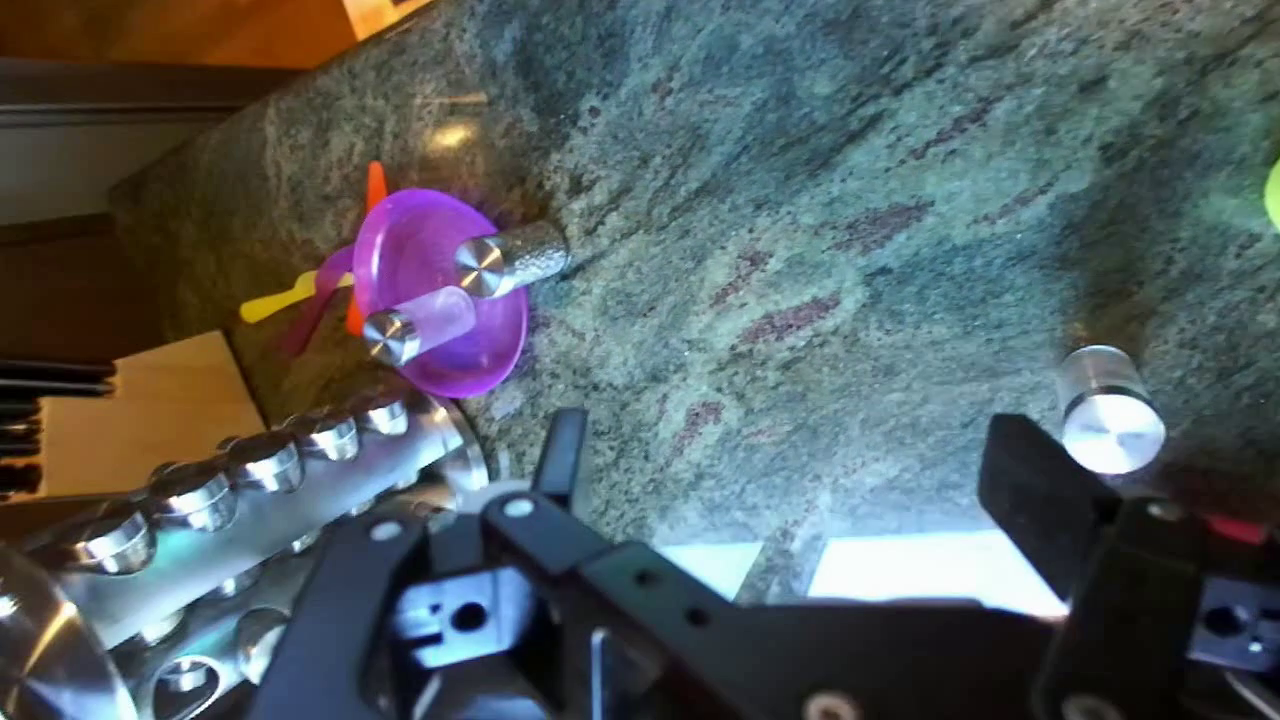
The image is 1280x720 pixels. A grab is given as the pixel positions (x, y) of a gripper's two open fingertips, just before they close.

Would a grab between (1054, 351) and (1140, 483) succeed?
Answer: Yes

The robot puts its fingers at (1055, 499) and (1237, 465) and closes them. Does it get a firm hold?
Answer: No

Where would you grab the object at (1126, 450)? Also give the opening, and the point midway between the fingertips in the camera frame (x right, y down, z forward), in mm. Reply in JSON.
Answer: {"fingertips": [[1043, 421], [1177, 397]], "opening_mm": 64, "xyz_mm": [253, 26, 403]}

